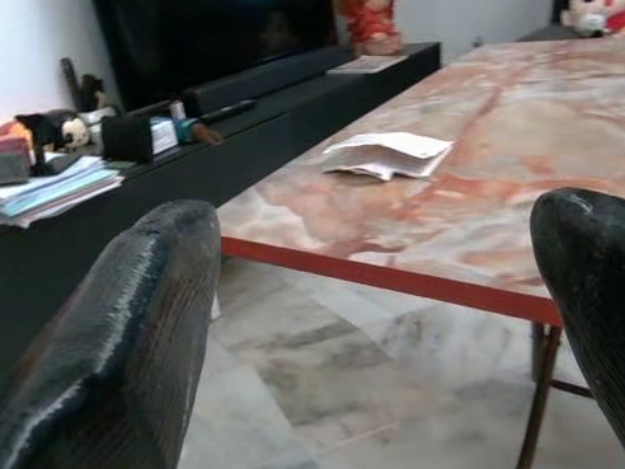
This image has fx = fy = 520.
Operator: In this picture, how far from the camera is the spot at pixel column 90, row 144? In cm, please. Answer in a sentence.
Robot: The estimated depth of the spot at pixel column 90, row 144 from the camera is 131.6 centimetres.
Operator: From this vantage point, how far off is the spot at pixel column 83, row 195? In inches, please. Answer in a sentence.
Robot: The depth of the spot at pixel column 83, row 195 is 39.0 inches.
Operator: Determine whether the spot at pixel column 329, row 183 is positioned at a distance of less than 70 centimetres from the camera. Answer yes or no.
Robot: yes
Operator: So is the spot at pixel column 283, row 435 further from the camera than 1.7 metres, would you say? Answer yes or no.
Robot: no
